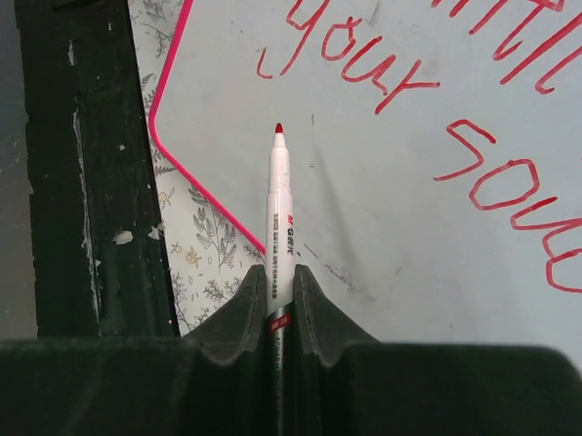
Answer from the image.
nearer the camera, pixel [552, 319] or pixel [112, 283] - pixel [552, 319]
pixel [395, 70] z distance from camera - 198 mm
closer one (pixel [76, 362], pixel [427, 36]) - pixel [76, 362]
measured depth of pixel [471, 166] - 196 mm
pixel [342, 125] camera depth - 224 mm
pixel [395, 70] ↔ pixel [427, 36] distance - 21 mm
